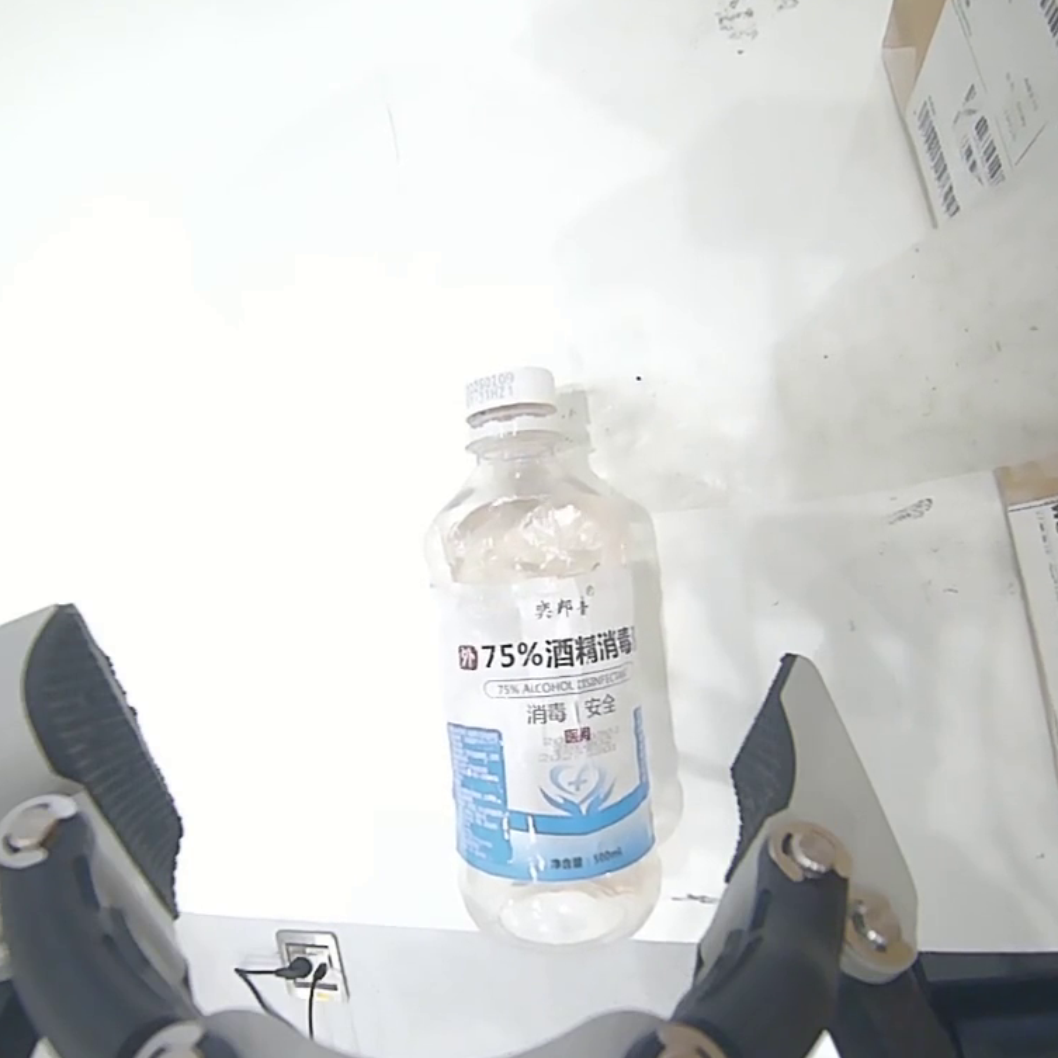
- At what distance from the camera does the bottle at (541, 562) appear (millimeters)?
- Approximately 191 millimeters.
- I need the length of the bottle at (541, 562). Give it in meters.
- That's around 0.173 meters.
